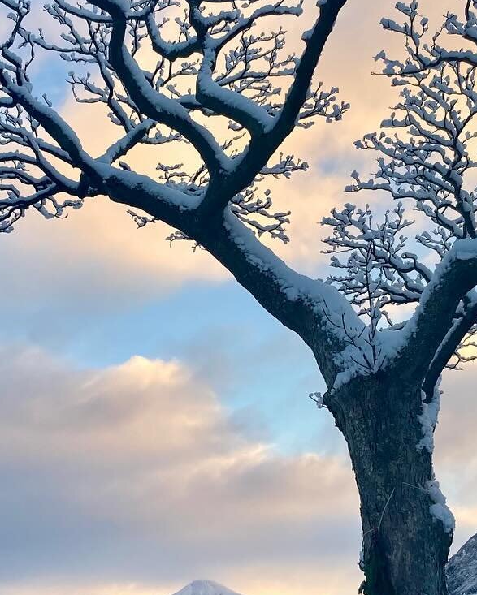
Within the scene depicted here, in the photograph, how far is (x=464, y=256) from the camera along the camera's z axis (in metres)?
11.3

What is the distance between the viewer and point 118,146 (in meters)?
13.4

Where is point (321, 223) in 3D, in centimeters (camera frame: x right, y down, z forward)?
(121, -108, 1570)

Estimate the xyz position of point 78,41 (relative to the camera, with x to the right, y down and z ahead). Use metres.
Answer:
(-2.19, -3.49, 14.54)

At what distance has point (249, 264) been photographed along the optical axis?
12192 mm

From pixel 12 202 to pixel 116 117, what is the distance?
6.37 feet

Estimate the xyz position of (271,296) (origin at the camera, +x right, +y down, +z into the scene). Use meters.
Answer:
(0.37, -0.01, 12.15)

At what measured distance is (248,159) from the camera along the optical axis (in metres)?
11.6

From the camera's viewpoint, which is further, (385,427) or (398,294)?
(398,294)

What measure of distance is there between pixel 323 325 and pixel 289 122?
2.22 m

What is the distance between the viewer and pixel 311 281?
39.6 feet

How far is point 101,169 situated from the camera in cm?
1269

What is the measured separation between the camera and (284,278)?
1207 cm

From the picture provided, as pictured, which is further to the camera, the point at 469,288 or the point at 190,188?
the point at 190,188

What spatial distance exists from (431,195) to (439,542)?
19.7ft

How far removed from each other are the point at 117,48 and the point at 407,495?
5649 millimetres

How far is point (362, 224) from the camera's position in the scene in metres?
15.4

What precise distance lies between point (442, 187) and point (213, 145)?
4.52 meters

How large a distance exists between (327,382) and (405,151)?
15.2 ft

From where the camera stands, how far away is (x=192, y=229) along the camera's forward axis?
12284 millimetres
